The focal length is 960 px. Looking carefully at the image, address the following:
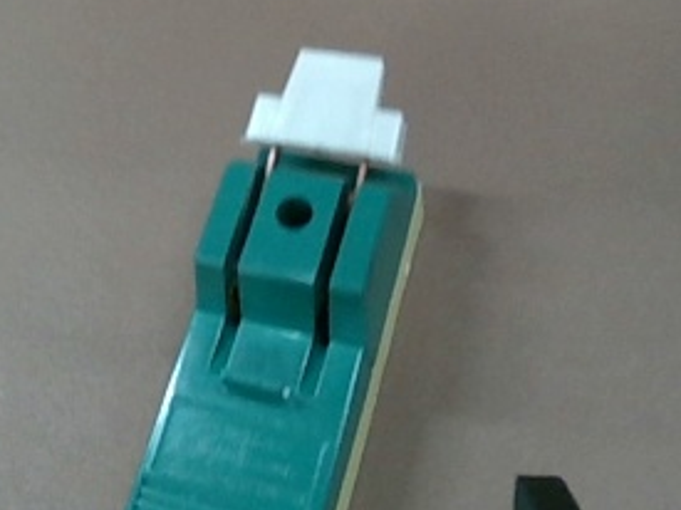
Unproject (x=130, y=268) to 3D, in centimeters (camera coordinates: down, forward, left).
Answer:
(0.3, 27.6, 6.1)

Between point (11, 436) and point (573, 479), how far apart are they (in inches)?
5.73

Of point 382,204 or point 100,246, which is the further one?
point 100,246

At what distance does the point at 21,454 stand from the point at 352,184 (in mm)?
115

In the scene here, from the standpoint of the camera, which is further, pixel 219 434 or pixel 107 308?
pixel 107 308

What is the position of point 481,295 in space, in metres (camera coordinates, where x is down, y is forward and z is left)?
(0.010, 0.262, -0.038)

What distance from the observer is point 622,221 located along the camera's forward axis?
26.6 centimetres

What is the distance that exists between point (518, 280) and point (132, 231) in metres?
0.112

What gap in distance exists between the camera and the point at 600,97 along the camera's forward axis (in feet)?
0.931

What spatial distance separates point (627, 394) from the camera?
0.809ft

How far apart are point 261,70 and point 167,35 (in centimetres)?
3.7

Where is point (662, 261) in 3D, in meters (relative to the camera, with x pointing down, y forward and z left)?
(0.001, 0.260, -0.085)

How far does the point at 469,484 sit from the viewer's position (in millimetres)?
241

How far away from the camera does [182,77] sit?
0.996 feet

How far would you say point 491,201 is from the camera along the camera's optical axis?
0.273 metres

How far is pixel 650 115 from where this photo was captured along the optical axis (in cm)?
28.0

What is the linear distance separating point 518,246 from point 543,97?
0.050 meters

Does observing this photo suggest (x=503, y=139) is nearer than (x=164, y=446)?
No

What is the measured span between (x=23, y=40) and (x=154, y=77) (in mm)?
52

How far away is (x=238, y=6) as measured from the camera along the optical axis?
314 mm

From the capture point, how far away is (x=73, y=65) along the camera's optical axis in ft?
1.017
